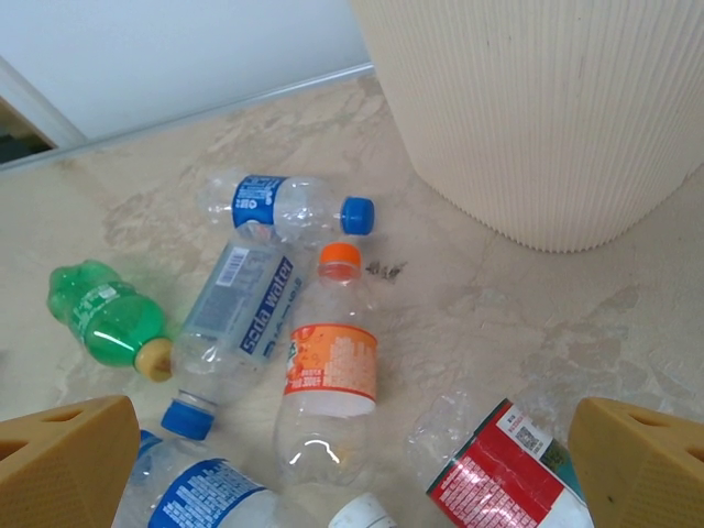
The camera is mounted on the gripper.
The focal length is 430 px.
[request] From the camera's perspective, is 'to the right of the orange-label bottle at x=331, y=356' a wrong description of where the lime label at x=108, y=292 is?
[reply] yes
[request] Using only one horizontal arrow key, which one, left or right, walks a crosshair from the lime label at x=108, y=292 onto the orange-label bottle at x=331, y=356?
[reply] right
